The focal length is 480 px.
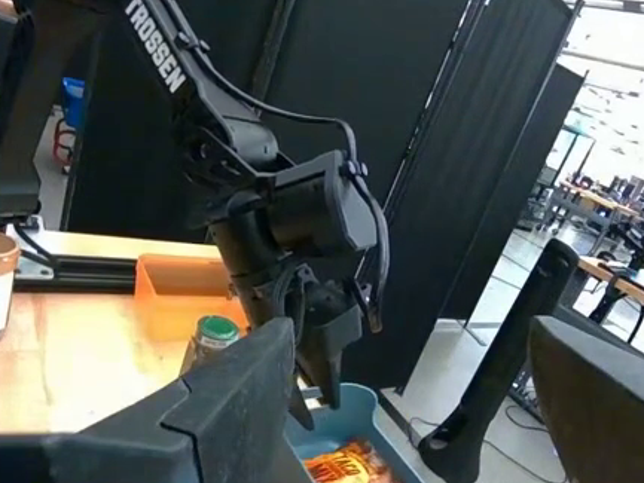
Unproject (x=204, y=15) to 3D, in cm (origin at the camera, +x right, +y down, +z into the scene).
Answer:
(-30.8, -59.8, 130.6)

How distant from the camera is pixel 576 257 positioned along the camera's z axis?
158.9 centimetres

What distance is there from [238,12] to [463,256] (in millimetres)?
1304

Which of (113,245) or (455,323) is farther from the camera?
(455,323)

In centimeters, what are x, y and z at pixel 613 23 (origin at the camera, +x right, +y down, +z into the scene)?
(274.8, -206.4, 431.7)

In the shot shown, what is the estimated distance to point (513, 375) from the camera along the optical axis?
1.747 meters

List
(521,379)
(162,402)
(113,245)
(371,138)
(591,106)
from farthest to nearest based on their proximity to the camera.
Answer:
1. (591,106)
2. (521,379)
3. (371,138)
4. (113,245)
5. (162,402)

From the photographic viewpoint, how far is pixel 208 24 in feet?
4.306

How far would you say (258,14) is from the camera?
1.294 meters

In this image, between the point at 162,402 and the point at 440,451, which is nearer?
the point at 162,402

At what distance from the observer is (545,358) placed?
9.3cm

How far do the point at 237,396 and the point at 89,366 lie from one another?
55.8cm

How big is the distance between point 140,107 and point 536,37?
1.343 meters

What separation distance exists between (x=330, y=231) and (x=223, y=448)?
28.3cm

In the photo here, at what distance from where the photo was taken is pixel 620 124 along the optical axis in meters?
4.308

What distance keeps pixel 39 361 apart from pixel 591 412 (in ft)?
1.935

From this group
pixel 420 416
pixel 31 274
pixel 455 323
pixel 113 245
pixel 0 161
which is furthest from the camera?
pixel 455 323

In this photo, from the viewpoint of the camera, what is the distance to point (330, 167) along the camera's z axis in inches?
13.93

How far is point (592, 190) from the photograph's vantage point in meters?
4.003

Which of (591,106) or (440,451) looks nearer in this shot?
(440,451)

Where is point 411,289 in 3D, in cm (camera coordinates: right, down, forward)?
(37.2, 19.8, 196.3)

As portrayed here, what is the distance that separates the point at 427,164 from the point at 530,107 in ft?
1.740

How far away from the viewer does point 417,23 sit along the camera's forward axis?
55.53 inches
